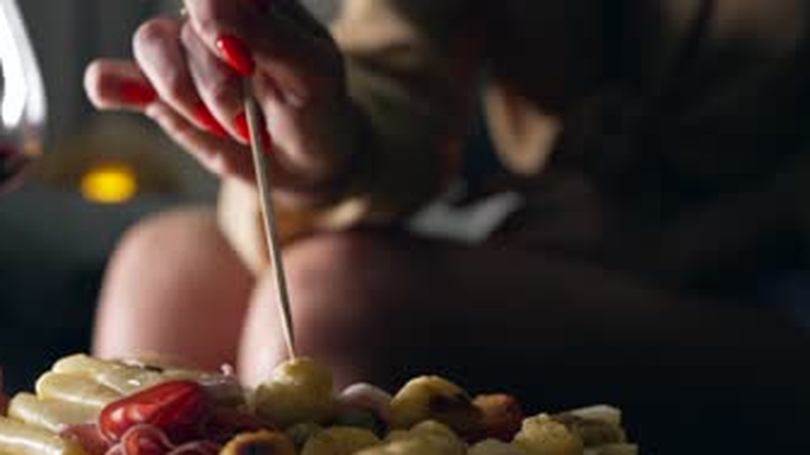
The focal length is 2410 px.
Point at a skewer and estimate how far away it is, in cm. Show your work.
Location: (268, 210)
Edges: (247, 78), (292, 357)
Span in pixels = √((292 - 247)² + (357 - 78)²) = 283 px
Real span ≈ 10.4 cm
Depth = focal length × real span / span in pixels = 2410 × 10.4 / 283 = 88.6 cm
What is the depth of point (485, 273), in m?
1.162
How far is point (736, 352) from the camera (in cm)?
117.0
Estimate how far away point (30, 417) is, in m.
0.821
